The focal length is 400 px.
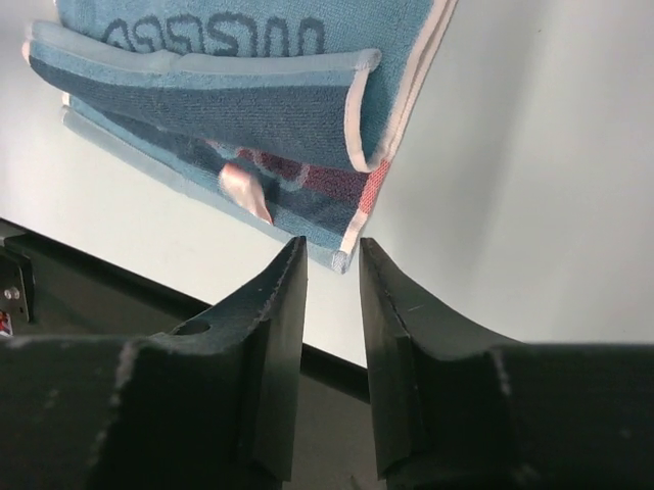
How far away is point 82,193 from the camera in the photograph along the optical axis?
334 millimetres

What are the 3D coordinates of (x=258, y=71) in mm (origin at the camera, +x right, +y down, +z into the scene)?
(-34, -74, 216)

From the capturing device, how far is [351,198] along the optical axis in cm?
22.7

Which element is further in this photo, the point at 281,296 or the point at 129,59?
the point at 129,59

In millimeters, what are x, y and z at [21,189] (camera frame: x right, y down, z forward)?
(-275, -18, 371)

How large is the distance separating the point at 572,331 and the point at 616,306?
2.2 centimetres

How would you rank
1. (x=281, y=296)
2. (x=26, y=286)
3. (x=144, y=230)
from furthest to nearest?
(x=26, y=286)
(x=144, y=230)
(x=281, y=296)

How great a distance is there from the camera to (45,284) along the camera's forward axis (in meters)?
0.37

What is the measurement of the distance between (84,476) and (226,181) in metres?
0.22

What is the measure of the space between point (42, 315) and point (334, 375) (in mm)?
308

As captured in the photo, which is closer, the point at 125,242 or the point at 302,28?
the point at 302,28

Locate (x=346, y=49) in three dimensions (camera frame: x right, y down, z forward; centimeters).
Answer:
(1.3, -8.5, 21.4)

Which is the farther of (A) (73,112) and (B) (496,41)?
(A) (73,112)

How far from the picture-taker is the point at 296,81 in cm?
20.2

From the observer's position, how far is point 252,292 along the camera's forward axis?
9.8 cm

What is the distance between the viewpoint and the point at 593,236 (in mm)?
179

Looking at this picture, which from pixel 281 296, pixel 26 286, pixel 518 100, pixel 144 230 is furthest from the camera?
pixel 26 286

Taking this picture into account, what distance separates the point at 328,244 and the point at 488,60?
0.12 metres

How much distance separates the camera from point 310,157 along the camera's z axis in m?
0.21

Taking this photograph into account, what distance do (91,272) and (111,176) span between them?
3.55 inches

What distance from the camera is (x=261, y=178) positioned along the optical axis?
0.25 meters

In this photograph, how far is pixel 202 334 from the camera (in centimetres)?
7.1

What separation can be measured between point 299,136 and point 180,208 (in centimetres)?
12.8
